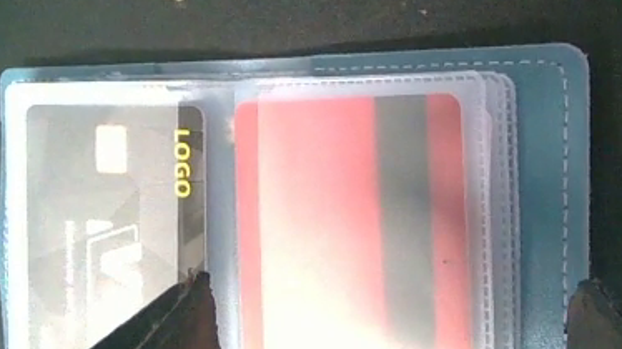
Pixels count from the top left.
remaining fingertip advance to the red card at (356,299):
2.5 cm
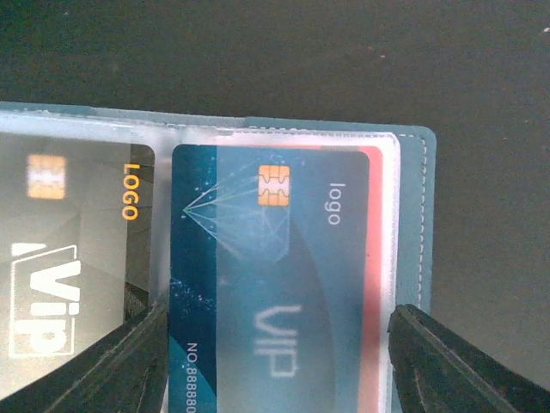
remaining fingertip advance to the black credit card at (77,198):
0.5 cm
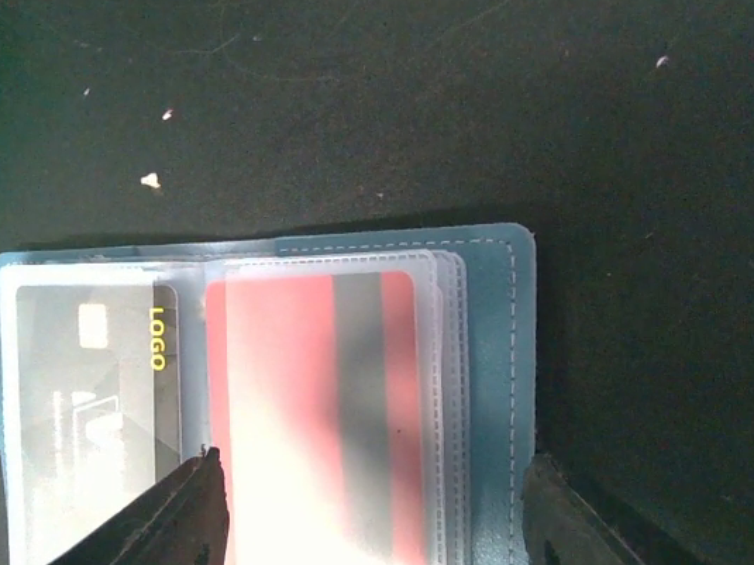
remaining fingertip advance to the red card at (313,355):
2.6 cm
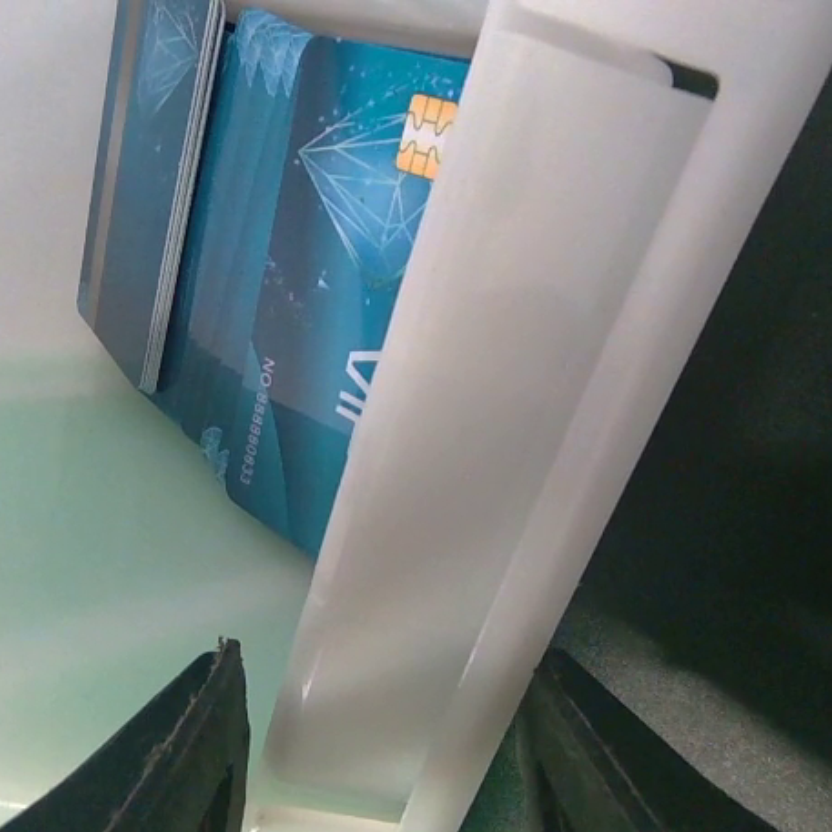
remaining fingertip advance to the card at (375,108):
4.9 cm
